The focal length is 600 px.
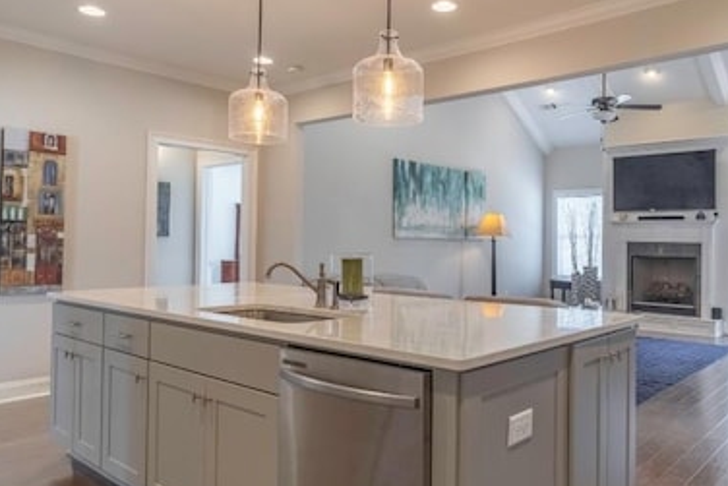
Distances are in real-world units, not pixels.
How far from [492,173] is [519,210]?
3.33ft

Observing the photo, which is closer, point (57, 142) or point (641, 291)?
point (57, 142)

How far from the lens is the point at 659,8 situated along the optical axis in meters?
3.45

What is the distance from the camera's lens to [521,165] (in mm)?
9699

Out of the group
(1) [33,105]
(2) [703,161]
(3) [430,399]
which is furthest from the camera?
(2) [703,161]

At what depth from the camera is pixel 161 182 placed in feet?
23.4

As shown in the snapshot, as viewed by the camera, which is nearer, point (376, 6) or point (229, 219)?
point (376, 6)

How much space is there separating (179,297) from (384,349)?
6.08ft

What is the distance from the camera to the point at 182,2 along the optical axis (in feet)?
13.3

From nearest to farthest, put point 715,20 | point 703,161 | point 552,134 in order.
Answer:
point 715,20, point 703,161, point 552,134

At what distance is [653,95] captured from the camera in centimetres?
765

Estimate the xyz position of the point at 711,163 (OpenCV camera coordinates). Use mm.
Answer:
(4510, -1029, 7279)

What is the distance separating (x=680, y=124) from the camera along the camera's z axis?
7.53 metres

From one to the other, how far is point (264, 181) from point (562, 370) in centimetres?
477

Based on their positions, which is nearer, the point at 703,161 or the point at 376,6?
the point at 376,6

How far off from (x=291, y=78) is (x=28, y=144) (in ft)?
7.33

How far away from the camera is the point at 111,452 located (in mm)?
2909

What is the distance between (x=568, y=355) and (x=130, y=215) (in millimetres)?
4357

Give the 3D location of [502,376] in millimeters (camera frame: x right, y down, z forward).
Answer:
(404, 386, 1694)

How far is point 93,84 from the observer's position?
5179 millimetres

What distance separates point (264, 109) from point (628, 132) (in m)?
6.40

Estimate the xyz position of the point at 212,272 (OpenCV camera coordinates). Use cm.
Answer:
(-180, 35, 749)

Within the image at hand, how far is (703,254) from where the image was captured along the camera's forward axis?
24.0 feet
